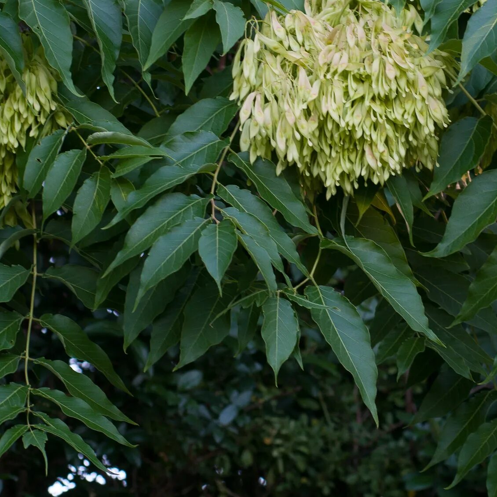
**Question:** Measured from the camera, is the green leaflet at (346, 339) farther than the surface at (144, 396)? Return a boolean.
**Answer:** False

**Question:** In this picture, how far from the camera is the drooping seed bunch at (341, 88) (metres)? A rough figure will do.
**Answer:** About 1.4 m.

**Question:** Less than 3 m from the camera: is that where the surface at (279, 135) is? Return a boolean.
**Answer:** True

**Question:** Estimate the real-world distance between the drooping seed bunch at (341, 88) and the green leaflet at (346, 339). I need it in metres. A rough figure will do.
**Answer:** About 0.2 m.

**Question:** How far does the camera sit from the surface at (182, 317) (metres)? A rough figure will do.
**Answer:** About 1.5 m.

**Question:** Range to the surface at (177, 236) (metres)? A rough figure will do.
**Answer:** About 1.3 m.

